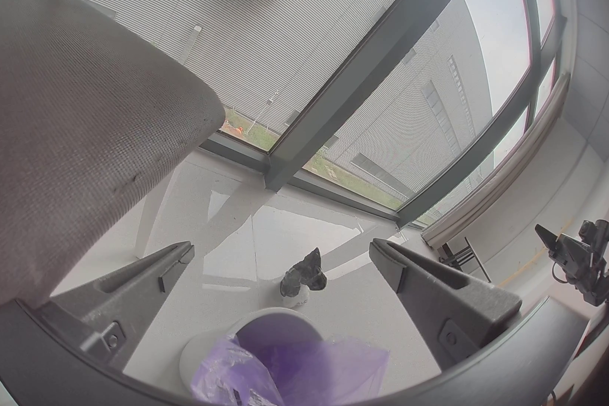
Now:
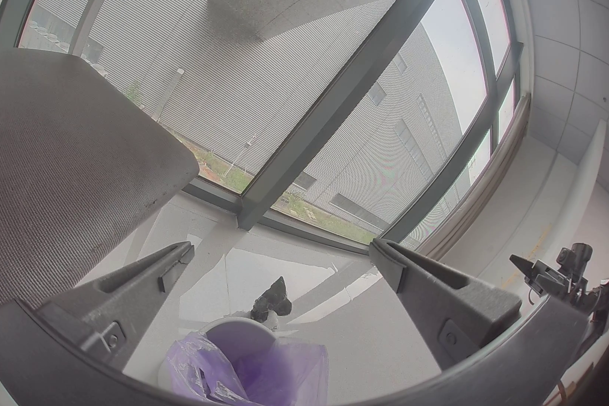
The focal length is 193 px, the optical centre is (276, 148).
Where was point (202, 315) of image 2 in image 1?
[227, 277]
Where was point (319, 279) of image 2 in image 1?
[347, 240]
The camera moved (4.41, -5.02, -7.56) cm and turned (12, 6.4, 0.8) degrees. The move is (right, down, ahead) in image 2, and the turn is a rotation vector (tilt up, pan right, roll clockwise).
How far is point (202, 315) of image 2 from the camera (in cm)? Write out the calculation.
Match in image 1: (227, 277)
Lens distortion: too large to triangulate
Depth by eye: about 41.3 cm
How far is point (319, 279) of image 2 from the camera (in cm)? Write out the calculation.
Match in image 1: (347, 240)
Lens distortion: too large to triangulate
Depth by eye: about 86.7 cm
